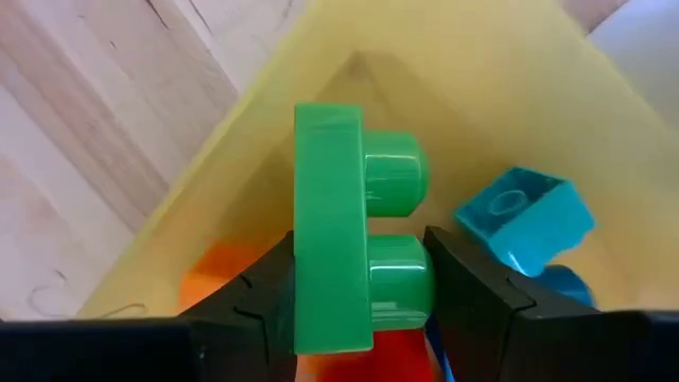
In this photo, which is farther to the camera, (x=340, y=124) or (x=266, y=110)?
(x=266, y=110)

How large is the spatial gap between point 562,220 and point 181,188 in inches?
5.38

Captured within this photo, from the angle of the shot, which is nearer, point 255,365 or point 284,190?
point 255,365

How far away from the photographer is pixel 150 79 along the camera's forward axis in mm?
127

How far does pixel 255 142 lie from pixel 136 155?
0.154 feet

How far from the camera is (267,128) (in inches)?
5.22

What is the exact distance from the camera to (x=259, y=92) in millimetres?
130

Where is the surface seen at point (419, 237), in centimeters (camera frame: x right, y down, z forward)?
(3.4, 2.0, 14.4)

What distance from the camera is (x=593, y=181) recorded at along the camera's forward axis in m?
0.139

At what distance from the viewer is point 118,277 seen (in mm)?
144

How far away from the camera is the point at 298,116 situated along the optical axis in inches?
3.68

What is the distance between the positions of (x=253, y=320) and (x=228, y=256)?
7.2cm

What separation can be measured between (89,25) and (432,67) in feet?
0.413

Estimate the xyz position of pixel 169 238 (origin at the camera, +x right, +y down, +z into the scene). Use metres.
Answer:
(-0.070, 0.020, 0.141)

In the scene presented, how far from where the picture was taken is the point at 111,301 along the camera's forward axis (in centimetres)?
14.7

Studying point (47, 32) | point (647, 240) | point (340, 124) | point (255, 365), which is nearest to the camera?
point (255, 365)

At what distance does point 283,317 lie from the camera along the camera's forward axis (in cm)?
7.4

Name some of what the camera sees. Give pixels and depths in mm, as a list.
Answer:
- green two-stud plastic block (350,270): 85 mm
- yellow rectangular plastic bin (446,86): 131 mm
- teal plastic block (526,216): 108 mm
